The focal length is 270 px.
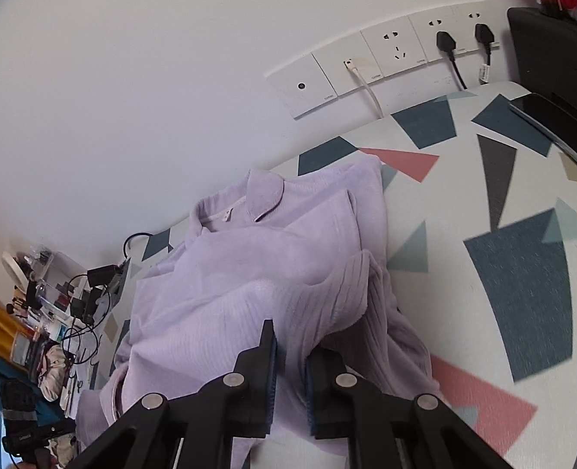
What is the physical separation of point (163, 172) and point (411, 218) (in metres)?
0.472

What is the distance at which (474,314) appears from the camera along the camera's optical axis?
0.170 metres

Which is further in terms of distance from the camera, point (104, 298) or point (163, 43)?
point (104, 298)

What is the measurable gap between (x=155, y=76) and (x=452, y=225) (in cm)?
48.2

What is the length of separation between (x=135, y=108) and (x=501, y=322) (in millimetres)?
591

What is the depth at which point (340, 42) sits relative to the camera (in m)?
0.324

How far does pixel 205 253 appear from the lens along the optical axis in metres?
0.331

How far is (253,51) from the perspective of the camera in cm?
33.9

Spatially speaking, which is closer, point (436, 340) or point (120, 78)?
point (436, 340)

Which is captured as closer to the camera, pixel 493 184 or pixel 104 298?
pixel 493 184

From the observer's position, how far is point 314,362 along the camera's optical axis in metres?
0.088

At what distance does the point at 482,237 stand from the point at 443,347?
4.34 inches

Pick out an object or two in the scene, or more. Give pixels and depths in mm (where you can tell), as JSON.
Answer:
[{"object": "phone", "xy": [560, 129]}, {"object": "sweater", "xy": [249, 272]}, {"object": "collar", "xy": [228, 212], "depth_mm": 455}, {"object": "black box", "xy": [570, 47]}]

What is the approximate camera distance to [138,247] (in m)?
0.662

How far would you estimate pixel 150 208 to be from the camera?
56.9 cm

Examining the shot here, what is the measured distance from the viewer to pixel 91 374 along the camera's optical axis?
44.2cm

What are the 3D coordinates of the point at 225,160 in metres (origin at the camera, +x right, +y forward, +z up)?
(-0.121, 0.490, 0.144)

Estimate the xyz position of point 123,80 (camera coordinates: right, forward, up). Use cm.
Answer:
(-28.9, 34.5, 28.1)
